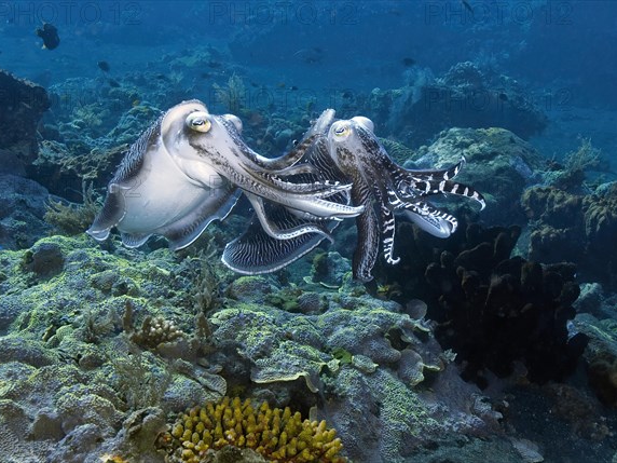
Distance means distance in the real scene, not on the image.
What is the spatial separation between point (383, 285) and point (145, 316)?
350 cm

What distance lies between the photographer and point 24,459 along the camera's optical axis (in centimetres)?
321

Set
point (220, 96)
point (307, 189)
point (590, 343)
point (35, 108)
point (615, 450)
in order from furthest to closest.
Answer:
point (220, 96) > point (35, 108) > point (590, 343) > point (615, 450) > point (307, 189)

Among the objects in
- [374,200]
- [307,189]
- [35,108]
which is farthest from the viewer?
[35,108]

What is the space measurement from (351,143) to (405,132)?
19.5 metres

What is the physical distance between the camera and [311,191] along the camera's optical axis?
3654mm

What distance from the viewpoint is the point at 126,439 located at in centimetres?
329

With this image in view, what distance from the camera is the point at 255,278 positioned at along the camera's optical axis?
19.7 feet

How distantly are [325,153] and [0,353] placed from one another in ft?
10.7

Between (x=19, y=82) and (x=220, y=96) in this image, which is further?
(x=220, y=96)

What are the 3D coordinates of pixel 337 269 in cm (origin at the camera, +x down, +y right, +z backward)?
(69, 52, -856)

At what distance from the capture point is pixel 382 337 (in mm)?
5231

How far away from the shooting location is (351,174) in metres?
4.38

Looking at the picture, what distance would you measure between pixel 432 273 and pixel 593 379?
2.35 meters

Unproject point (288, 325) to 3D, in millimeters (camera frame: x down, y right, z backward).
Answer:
(1003, -213, -5035)

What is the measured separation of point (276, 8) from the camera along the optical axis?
161 ft

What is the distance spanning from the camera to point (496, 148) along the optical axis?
1369 cm

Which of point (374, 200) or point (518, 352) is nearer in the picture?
point (374, 200)

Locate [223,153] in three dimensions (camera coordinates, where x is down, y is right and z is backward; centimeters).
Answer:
(-63, -68, -380)

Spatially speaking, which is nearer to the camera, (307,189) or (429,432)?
(307,189)

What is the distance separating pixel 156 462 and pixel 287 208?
2.18 m

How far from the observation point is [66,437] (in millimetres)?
3319

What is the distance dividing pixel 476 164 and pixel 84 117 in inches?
688
